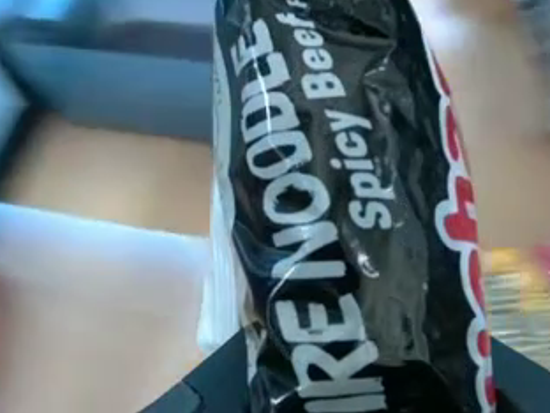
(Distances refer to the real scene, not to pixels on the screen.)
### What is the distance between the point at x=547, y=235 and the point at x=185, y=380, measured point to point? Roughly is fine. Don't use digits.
thirty-four centimetres

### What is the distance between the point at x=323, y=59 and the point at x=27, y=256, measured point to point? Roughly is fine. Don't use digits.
thirty centimetres

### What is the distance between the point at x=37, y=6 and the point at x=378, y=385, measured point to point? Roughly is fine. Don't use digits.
forty-five centimetres

